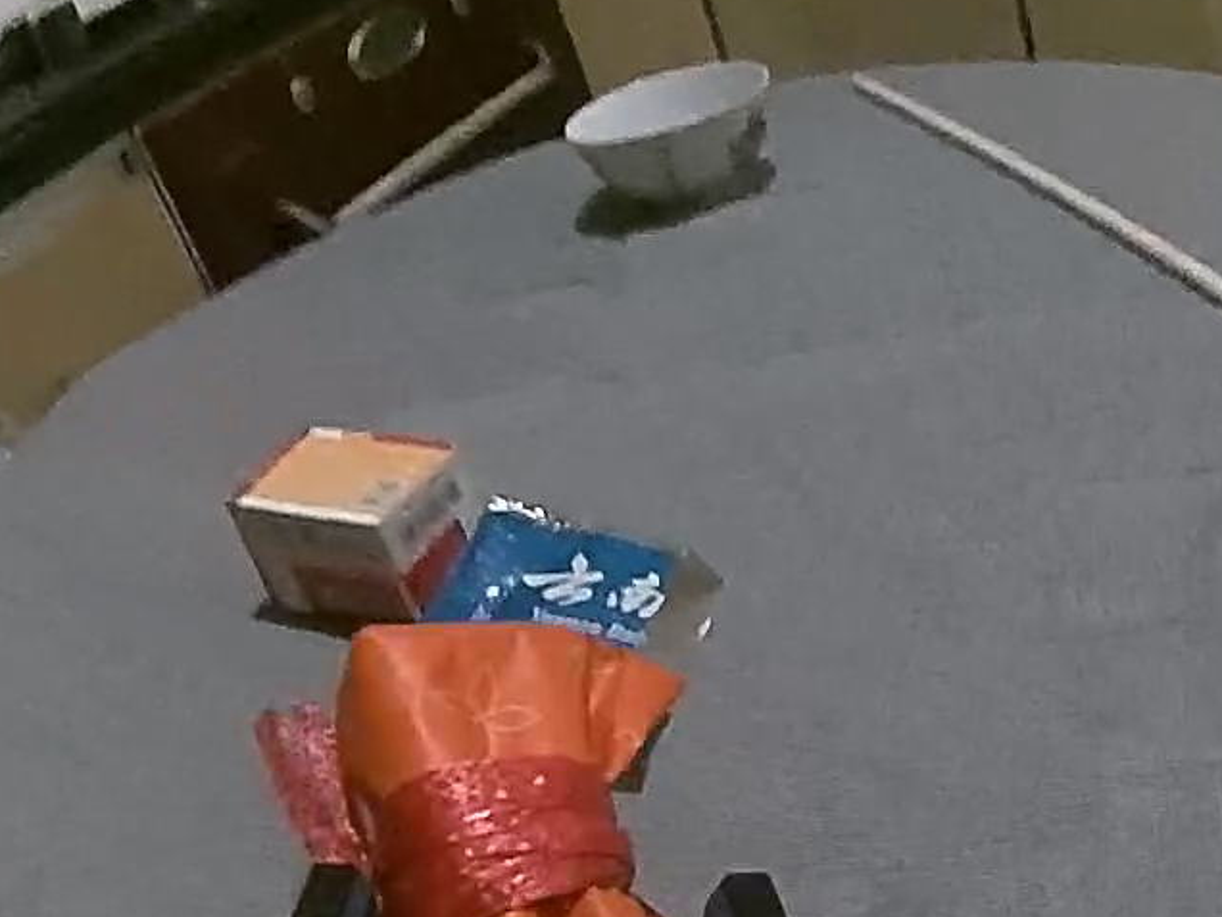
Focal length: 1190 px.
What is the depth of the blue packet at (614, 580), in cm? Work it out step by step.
Physical span ~ 7.8 cm
Opposite edges: (455, 559), (712, 593)
Apparent span = sqrt((712 - 455)**2 + (593 - 559)**2) = 259 px
Distance = focal length * physical span / apparent span = 1190 * 7.8 / 259 = 35.8 cm
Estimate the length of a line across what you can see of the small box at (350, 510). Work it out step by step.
Physical span ~ 7.0 cm
Opposite edges: (338, 627), (359, 432)
Apparent span = sqrt((359 - 338)**2 + (627 - 432)**2) = 196 px
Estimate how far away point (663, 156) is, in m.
0.587
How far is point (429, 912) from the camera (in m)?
0.110
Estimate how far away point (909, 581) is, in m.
0.336
